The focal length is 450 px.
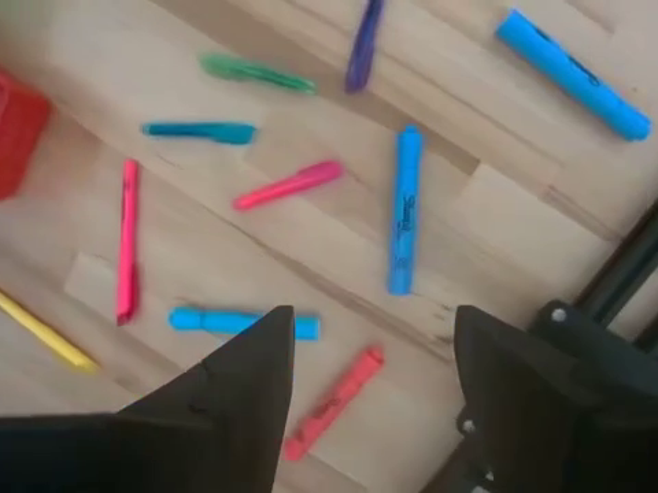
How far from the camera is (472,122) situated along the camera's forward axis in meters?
0.31

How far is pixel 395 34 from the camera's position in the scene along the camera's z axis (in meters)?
0.31

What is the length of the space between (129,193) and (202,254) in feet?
0.24

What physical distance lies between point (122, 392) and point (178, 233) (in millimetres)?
159

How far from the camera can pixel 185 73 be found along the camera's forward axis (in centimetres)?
33.5

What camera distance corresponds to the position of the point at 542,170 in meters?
0.31

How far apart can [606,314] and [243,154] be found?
289 mm

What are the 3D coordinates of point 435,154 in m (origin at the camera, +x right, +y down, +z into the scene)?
(0.077, -0.067, 0.321)

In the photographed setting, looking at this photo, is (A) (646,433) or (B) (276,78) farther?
(B) (276,78)

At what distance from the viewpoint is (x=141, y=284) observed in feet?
1.22

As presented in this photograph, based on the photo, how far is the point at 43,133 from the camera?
0.36m

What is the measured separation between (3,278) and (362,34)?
14.38 inches

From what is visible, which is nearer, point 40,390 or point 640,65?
point 640,65

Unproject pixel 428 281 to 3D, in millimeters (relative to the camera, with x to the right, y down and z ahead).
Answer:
(76, 27, 339)

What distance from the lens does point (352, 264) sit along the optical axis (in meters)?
0.34

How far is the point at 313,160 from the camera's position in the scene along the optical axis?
33.4 centimetres

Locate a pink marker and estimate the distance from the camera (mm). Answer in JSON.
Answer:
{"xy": [288, 185], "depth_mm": 333}
